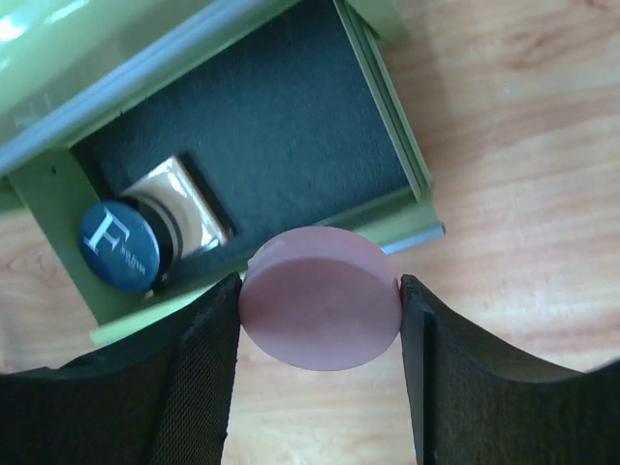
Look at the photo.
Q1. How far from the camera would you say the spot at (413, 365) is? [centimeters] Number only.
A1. 11.4

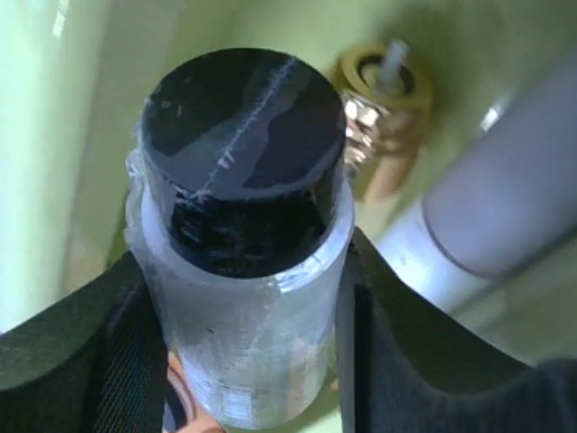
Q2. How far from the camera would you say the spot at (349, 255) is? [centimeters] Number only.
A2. 12.3

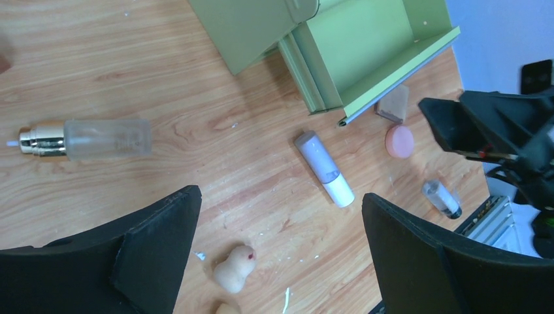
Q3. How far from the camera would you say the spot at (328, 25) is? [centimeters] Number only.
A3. 32.6

